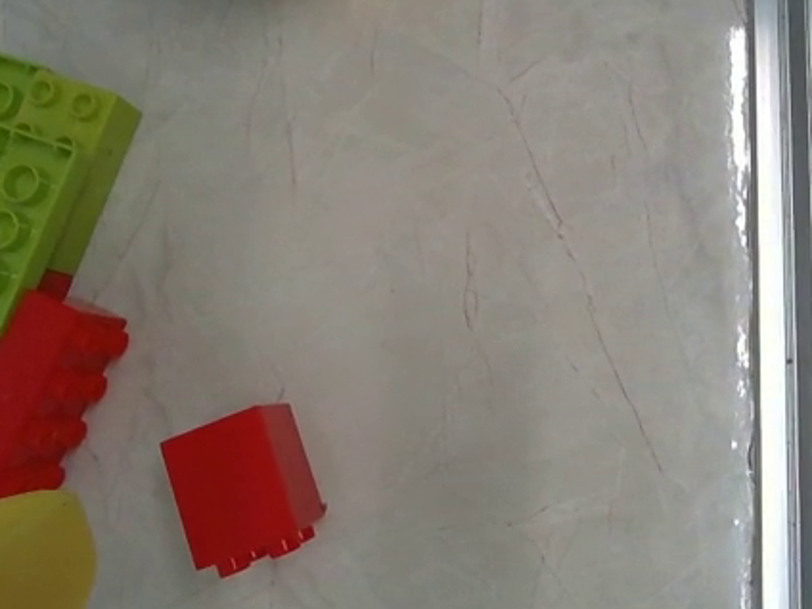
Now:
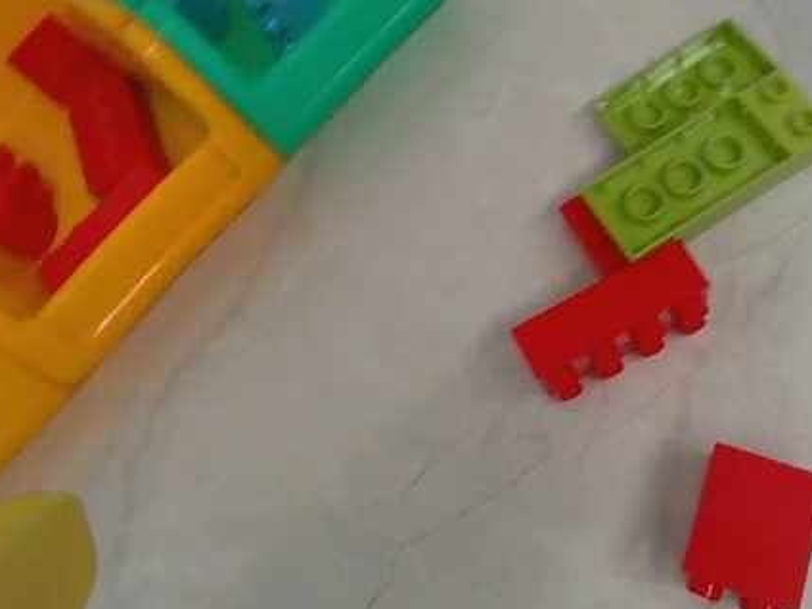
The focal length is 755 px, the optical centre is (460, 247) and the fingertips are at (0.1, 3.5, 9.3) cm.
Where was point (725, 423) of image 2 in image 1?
[199, 403]
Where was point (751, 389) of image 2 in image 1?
[204, 358]
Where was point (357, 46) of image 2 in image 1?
out of view
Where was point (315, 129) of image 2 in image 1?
out of view
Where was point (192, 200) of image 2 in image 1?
out of view
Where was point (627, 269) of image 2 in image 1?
out of view
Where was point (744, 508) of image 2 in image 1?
[212, 482]
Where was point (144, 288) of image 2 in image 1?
out of view
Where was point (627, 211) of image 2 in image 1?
out of view
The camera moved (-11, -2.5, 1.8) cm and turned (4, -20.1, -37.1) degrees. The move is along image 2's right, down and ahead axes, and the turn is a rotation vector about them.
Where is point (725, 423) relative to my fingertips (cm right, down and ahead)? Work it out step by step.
Match in image 1: (199, 403)
Lens distortion: small
Corrected for the turn = (199, 403) rotated by (-4, 20.1, 37.1) degrees = (402, 344)
Shift in x = 402 - 725 = -323 px
Pixels from centre = 402 - 460 = -58 px
Depth = (focal length * move right - pixels from centre * move ahead) / shift = (755 * (-11) - (-58) * 1.8) / (-323) = (-8305 - (-104.4)) / (-323) = -8200.6 / (-323) = 25.4 cm
Right of the camera = (x - centre x) * depth / focal length = (725 - 460) * 25.4 / 755 = 8.9 cm
Down from the camera = (y - centre y) * depth / focal length = (423 - 247) * 25.4 / 755 = 5.9 cm
From the fingertips = (right, down, depth) - fingertips = (8.9, 5.9, 25.4) - (0.1, 3.5, 9.3) = (8.8, 2.4, 16.1) cm
Between the fingers? no
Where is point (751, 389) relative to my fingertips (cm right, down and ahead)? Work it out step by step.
Match in image 1: (204, 358)
Lens distortion: small
Corrected for the turn = (204, 358) rotated by (-4, 20.1, 37.1) degrees = (430, 313)
Shift in x = 430 - 751 = -321 px
Pixels from centre = 430 - 460 = -30 px
Depth = (focal length * move right - pixels from centre * move ahead) / shift = (755 * (-11) - (-30) * 1.8) / (-321) = (-8305 - (-54)) / (-321) = -8251 / (-321) = 25.7 cm
Right of the camera = (x - centre x) * depth / focal length = (751 - 460) * 25.7 / 755 = 9.9 cm
Down from the camera = (y - centre y) * depth / focal length = (389 - 247) * 25.7 / 755 = 4.8 cm
From the fingertips = (right, down, depth) - fingertips = (9.9, 4.8, 25.7) - (0.1, 3.5, 9.3) = (9.8, 1.3, 16.4) cm
Between the fingers? no
